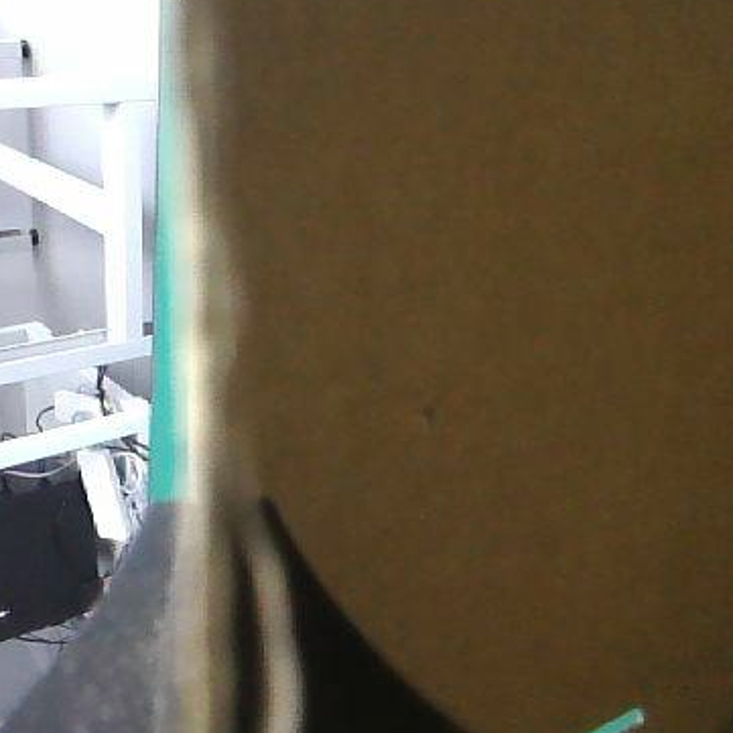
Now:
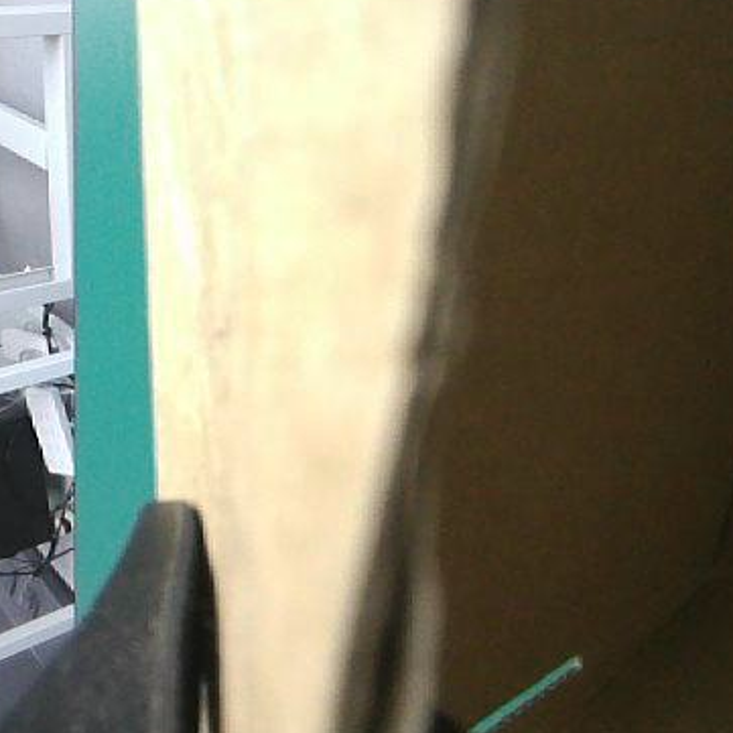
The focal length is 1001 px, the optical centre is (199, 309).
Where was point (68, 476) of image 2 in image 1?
[117, 541]
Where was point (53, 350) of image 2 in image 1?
[107, 412]
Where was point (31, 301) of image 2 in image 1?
[85, 363]
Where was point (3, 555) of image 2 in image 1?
[51, 622]
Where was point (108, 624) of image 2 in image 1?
on the gripper
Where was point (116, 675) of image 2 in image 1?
on the gripper
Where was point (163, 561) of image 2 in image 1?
on the gripper
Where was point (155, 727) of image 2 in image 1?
on the gripper
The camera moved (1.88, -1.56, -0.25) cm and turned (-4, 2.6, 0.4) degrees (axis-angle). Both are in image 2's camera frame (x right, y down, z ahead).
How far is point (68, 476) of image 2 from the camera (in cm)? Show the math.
Same point in image 1: (117, 541)
Lens distortion: small
Without the rotation = (117, 541) rotated by (4, -2.6, -0.4) degrees = (74, 470)
Shift in x = 74 − 68 = 6 px, too small to triangulate
Depth ≈ 264.8 cm
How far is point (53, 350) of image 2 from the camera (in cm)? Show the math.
Same point in image 1: (107, 412)
Lens distortion: small
Without the rotation = (107, 412) rotated by (4, -2.6, -0.4) degrees = (62, 343)
Shift in x = 62 − 53 = 9 px, too small to triangulate
Depth ≈ 262.8 cm
